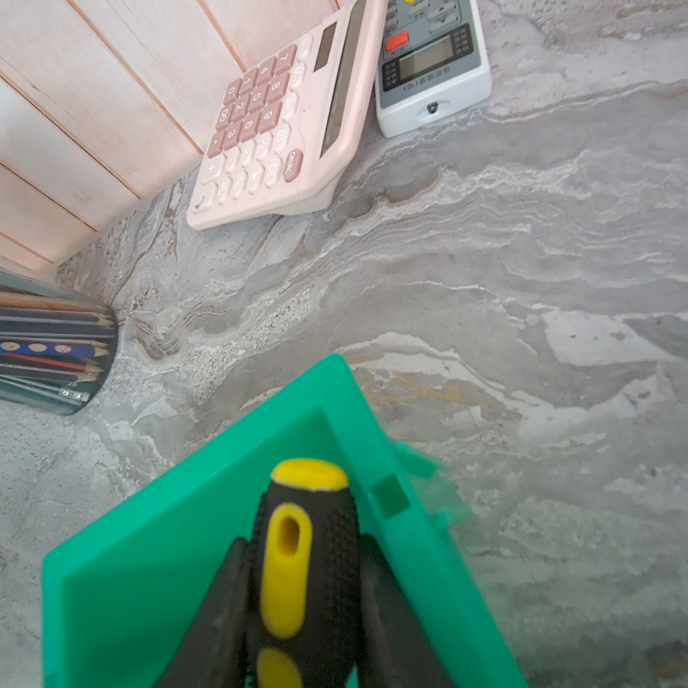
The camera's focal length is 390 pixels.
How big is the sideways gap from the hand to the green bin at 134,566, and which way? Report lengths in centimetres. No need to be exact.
left 6 centimetres
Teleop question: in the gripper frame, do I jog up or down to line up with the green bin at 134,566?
down
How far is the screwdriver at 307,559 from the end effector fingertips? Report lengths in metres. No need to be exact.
0.02 metres
